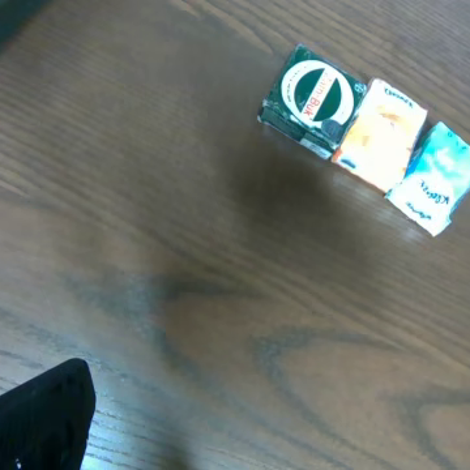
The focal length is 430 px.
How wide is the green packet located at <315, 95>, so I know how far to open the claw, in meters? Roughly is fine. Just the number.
0.06
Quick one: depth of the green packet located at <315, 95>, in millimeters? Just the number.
307
